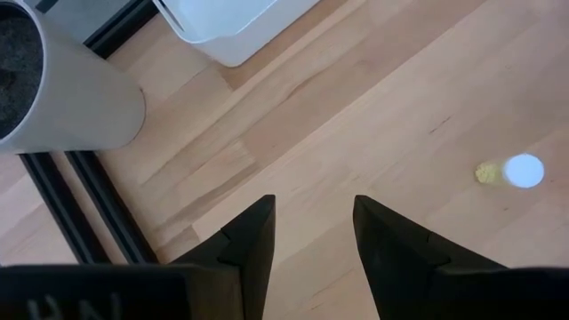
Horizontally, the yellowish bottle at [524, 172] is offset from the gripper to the right.
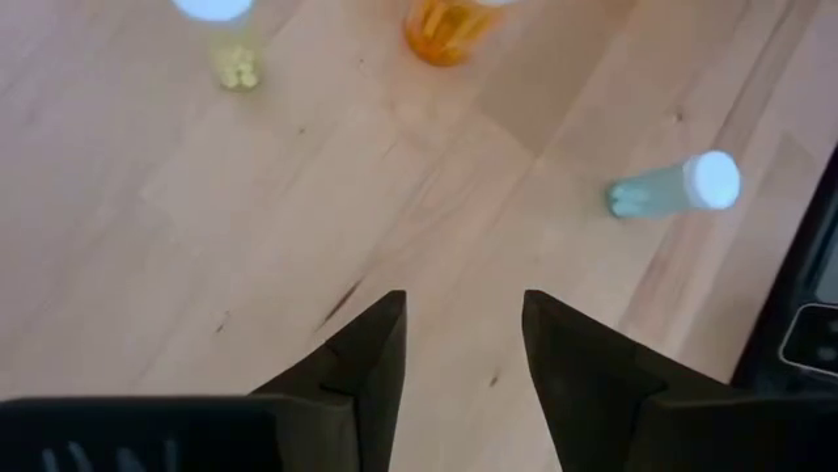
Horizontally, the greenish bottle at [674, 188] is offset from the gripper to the right.
